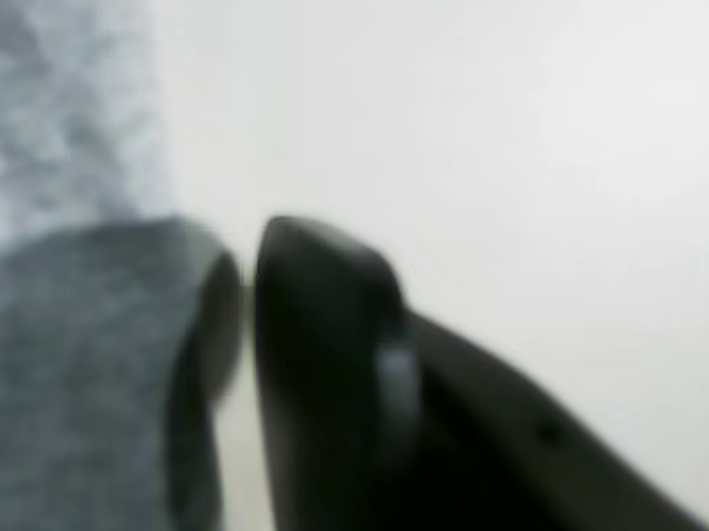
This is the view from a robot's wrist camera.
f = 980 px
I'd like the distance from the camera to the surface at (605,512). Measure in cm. 7.3 cm.
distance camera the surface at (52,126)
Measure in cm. Depth: 10.8 cm.
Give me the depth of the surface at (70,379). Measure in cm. I'd say 11.4 cm.
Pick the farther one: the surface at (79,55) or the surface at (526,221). Farther: the surface at (526,221)
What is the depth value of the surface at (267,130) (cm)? That's 11.6 cm.
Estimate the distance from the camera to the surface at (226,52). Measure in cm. Somewhere near 11.2 cm.
